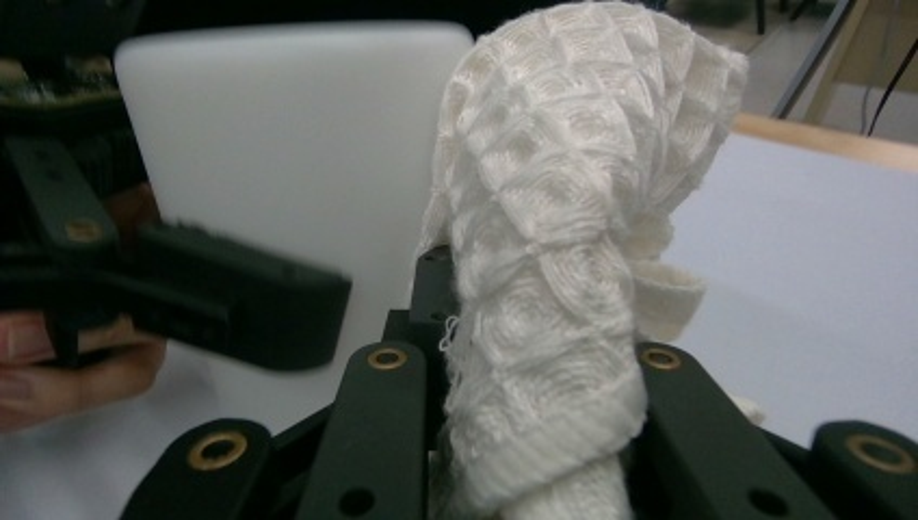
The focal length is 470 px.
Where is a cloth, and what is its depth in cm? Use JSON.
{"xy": [564, 248], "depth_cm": 6.2}
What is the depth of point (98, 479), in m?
0.188
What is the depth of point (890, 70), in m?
1.176
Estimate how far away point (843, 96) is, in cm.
131.2
